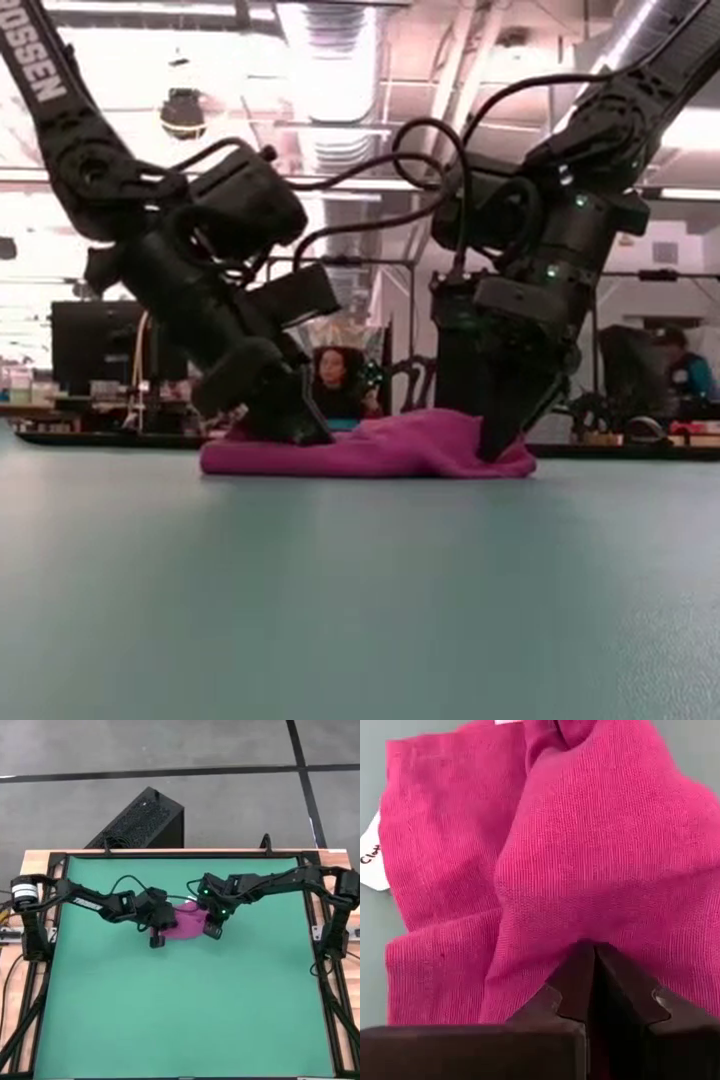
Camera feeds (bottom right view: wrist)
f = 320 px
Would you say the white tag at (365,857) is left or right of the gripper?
Left
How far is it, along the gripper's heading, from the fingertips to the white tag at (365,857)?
56 millimeters
